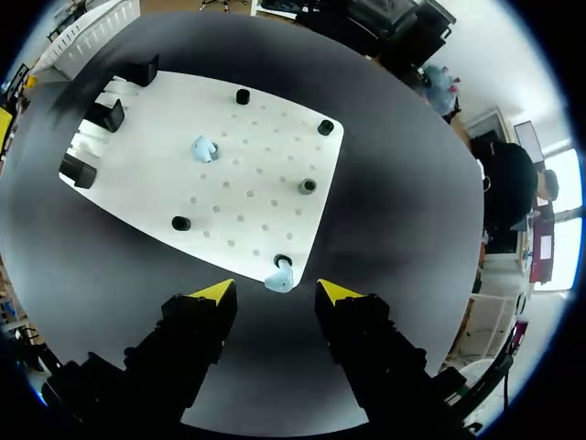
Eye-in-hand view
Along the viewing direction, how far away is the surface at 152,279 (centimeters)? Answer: 12.8 centimeters.
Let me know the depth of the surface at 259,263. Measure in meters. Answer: 0.143 meters.
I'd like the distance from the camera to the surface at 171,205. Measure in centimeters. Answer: 13.4 centimeters.
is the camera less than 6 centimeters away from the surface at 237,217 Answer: Nope.
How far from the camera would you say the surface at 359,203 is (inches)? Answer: 6.7 inches.
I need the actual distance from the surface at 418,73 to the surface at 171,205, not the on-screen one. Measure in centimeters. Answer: 197.9 centimeters.
